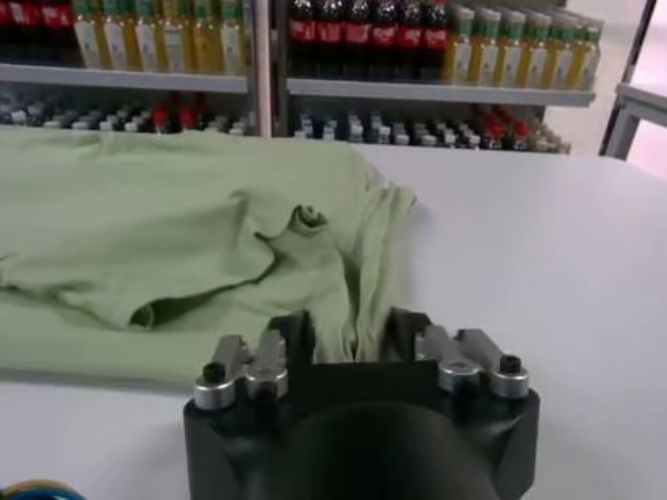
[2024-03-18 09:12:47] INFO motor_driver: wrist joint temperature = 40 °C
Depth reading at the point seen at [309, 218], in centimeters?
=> 29.1 cm from the camera.
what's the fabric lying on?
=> a white table
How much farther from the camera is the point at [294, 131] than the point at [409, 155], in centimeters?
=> By about 88.2 cm.
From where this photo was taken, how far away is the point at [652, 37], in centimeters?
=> About 175.0 cm.
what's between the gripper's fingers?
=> a bunched-up edge of the green cloth
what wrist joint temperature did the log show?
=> the log showed a wrist joint temperature of 40 °C.
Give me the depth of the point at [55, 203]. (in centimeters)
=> Its depth is about 32.8 cm.
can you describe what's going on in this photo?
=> a black gripper is reaching over a white table where a light green piece of fabric is spread out with some folds and wrinkles. behind the table there are shelves lined with rows of bottles, some with dark drinks and red labels and others with yellowish drinks.
